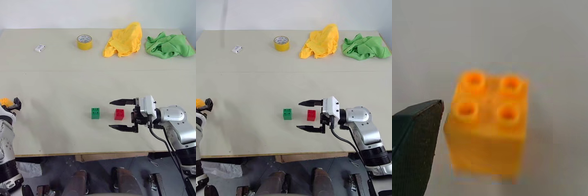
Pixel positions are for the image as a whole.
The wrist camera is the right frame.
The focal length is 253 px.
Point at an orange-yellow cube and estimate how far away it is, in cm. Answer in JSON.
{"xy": [489, 124], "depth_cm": 9.7}
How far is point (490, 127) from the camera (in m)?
0.097
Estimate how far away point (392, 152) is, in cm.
6.2
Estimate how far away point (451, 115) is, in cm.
10.0
